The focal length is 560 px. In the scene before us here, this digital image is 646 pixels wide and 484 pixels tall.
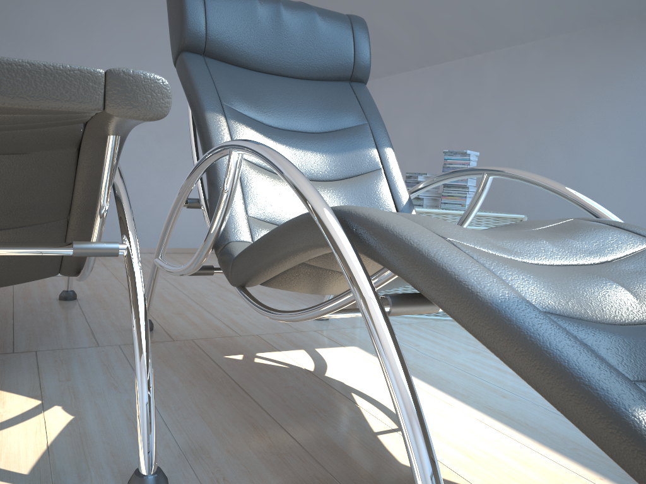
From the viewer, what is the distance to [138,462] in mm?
1018

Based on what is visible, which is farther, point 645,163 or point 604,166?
point 604,166

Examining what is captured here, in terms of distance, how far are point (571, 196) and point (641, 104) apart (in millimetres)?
1724

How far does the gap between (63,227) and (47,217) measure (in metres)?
0.06

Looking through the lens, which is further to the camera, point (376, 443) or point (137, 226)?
point (137, 226)

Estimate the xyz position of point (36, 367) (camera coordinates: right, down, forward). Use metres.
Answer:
(-0.83, 0.37, 1.63)

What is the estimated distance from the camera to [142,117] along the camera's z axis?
61 cm

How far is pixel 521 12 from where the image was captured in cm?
308

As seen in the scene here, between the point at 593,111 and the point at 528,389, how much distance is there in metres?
1.82

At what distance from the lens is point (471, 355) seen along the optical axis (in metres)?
2.06

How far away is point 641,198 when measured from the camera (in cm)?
269

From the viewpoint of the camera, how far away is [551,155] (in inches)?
124

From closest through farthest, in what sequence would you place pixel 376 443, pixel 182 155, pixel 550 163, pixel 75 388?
1. pixel 376 443
2. pixel 75 388
3. pixel 550 163
4. pixel 182 155

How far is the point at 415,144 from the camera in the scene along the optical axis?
166 inches

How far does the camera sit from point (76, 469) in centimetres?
109

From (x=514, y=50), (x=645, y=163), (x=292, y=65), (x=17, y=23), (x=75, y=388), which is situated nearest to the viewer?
(x=75, y=388)

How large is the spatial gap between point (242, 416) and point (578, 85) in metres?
2.58

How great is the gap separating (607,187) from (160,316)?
2259 mm

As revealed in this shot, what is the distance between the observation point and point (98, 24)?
3833 millimetres

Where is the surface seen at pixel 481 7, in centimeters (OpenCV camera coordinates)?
(91, -135, 321)

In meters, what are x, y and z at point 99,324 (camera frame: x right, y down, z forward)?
(-0.85, 0.31, 2.14)

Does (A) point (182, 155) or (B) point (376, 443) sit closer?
(B) point (376, 443)

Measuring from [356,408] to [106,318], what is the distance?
1.21m
